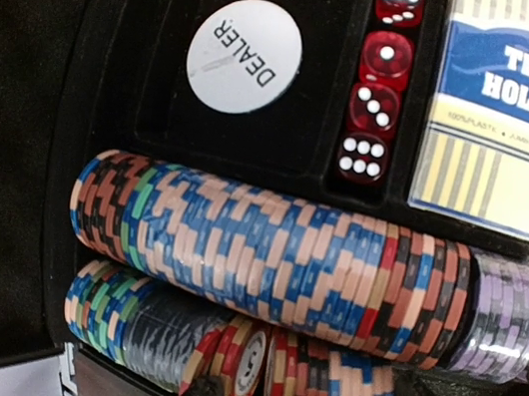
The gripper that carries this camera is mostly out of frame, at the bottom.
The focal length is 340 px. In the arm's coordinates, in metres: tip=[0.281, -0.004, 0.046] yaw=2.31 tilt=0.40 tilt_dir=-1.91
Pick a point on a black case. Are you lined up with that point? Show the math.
Black case: at (113, 30)
Spot straight below the gripper: (307, 391)
Offset right in the image: about -0.068 m
Offset up in the image: about 0.119 m
Image right, in the arm's axes = (cos(yaw), sin(yaw)) = (cos(2.31), sin(2.31)) = (-0.674, 0.739)
Image up, in the arm's axes = (-sin(yaw), cos(yaw)) = (-0.739, -0.674)
Move = offset right * image right + offset up * image up = -0.068 * (-0.674, 0.739) + 0.119 * (-0.739, -0.674) = (-0.042, -0.130) m
Goal = tip + move = (0.281, -0.004) + (-0.042, -0.130) = (0.239, -0.134) m
Length of the move = sqrt((-0.042)^2 + (-0.130)^2) = 0.137 m
Lined up (within 0.02 m)? 0.137 >= 0.02, so no
